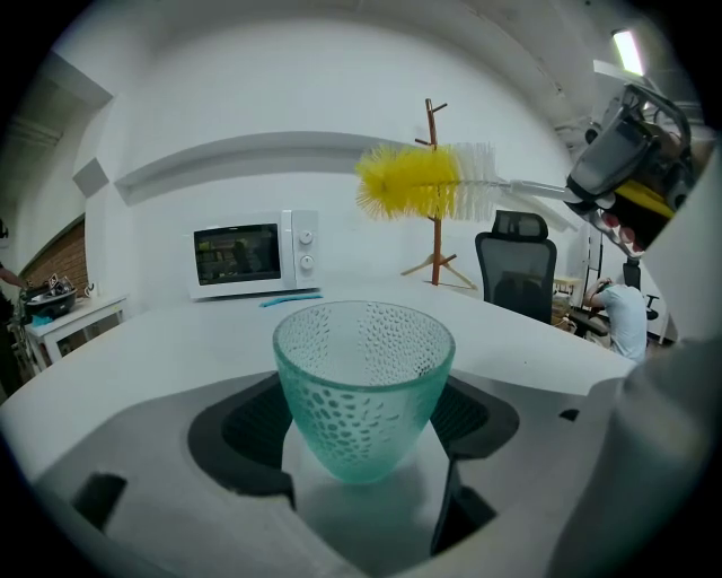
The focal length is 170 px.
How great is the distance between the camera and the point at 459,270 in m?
1.072

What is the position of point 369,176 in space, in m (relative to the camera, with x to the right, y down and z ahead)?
(0.006, -0.088, 0.120)

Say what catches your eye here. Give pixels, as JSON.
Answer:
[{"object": "cup", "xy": [364, 377]}]

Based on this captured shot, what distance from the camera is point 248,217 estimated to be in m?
0.411

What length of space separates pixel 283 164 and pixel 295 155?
7.8 cm

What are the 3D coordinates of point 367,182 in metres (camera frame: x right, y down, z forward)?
(0.005, -0.085, 0.124)

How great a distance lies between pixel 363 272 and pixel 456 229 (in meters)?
0.701

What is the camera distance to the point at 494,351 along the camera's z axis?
0.191 meters

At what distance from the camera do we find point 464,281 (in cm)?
80.3

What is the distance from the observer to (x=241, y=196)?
2.350 feet

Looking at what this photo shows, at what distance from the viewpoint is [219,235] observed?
394mm

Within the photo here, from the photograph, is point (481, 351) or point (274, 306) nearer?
point (481, 351)

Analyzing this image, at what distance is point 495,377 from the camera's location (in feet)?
0.479

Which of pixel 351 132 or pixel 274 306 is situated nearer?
pixel 274 306

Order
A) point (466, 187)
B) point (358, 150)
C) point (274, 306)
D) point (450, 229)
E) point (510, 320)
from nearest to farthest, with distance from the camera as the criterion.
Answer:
point (466, 187) < point (510, 320) < point (274, 306) < point (358, 150) < point (450, 229)

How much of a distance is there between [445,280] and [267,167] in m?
1.114

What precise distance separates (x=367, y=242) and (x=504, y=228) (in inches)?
30.72

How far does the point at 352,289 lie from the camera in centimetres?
56.1
